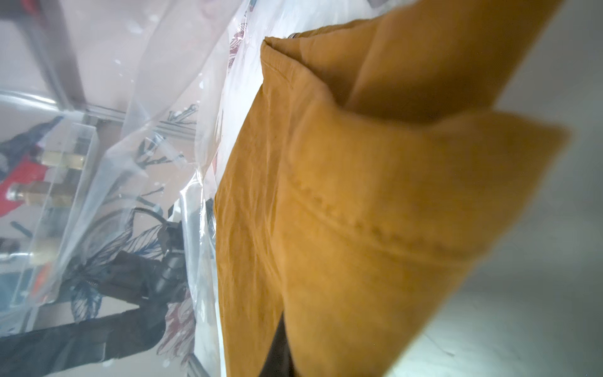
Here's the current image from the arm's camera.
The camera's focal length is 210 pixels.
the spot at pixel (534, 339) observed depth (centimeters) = 8.5
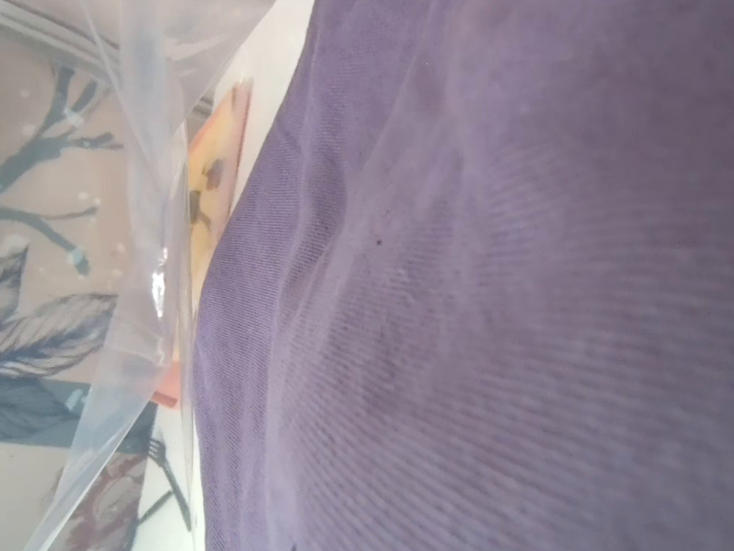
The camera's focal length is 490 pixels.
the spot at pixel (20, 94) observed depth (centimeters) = 69.8
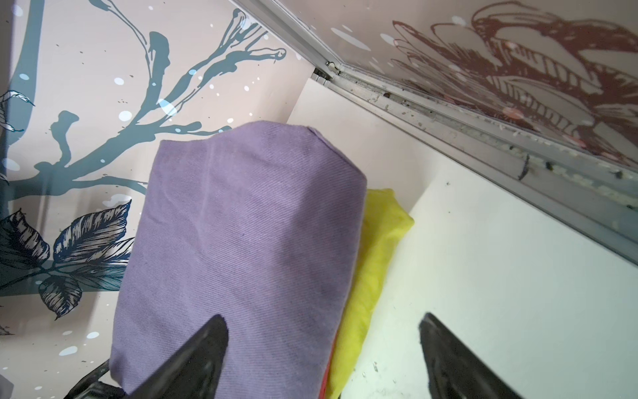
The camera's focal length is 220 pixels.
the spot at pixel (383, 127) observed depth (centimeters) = 27.7
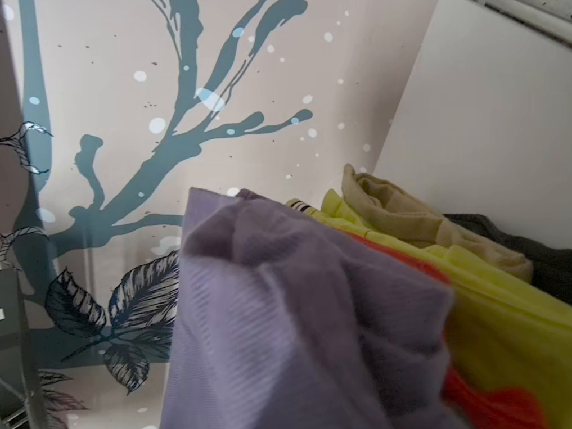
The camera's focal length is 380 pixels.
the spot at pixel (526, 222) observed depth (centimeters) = 21.6
